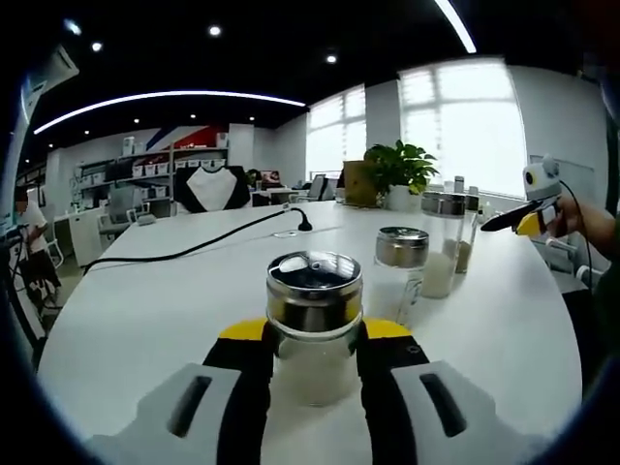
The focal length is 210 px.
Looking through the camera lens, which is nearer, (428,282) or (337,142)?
(428,282)

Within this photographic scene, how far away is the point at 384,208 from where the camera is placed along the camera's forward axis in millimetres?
992

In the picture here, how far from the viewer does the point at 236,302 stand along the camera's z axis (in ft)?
0.655

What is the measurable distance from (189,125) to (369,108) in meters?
4.155

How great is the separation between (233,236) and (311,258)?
0.411 metres

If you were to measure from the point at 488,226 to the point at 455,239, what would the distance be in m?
0.215

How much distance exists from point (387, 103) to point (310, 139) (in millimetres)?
2013

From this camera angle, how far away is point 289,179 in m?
4.893

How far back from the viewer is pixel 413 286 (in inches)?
5.50

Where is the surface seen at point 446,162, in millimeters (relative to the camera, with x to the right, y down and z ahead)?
(1572, -828, 2019)

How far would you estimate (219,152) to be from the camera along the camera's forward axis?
424.3cm

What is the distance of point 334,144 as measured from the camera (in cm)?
356.6

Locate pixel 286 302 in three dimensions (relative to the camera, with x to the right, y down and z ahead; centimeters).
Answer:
(-1.2, 2.9, 7.7)

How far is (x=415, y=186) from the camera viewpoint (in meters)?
0.900

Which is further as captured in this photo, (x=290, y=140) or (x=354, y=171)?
(x=290, y=140)

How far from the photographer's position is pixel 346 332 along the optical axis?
81 millimetres

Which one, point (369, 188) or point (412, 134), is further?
point (412, 134)

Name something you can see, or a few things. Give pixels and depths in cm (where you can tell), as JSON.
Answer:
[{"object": "glass bottle", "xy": [313, 324]}, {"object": "white table", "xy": [145, 320]}, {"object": "black cable", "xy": [194, 247]}, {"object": "potted plant", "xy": [397, 171], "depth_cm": 90.3}]
